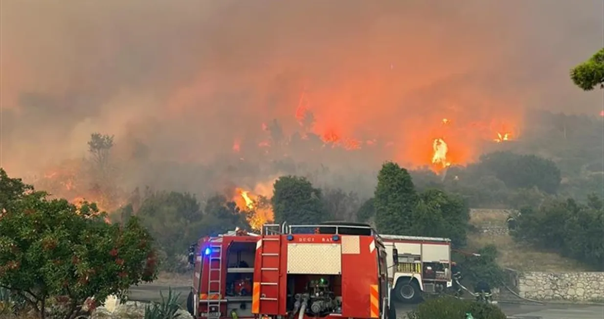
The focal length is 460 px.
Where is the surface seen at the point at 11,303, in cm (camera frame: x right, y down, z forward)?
(-784, 388, 1252)

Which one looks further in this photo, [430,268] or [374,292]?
[430,268]

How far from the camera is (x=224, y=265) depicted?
11.2 meters

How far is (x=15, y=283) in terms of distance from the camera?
9617 mm

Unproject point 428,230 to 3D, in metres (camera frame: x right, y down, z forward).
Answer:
(9.29, 5.22, 34.09)

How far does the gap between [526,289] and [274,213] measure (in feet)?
85.2

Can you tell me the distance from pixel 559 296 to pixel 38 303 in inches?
1137

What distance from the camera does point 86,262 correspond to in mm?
9438

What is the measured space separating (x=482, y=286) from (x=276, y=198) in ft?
82.0

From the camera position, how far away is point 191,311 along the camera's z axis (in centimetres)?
1310

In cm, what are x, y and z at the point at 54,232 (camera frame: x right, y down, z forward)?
(-519, 152, 974)

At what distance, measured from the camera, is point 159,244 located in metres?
47.3

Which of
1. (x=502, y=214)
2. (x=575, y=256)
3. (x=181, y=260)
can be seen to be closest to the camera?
(x=575, y=256)

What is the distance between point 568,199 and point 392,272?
30.9 m

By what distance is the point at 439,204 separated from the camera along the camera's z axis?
35906 mm

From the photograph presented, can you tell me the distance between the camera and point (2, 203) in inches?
717

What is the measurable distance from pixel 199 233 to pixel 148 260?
40762mm

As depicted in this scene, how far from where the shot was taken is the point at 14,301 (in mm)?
12523

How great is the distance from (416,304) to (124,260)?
1547 cm

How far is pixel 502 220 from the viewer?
185 feet

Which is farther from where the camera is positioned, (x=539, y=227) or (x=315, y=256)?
(x=539, y=227)

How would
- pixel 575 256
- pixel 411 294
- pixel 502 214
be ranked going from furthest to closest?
1. pixel 502 214
2. pixel 575 256
3. pixel 411 294

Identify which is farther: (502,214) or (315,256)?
(502,214)
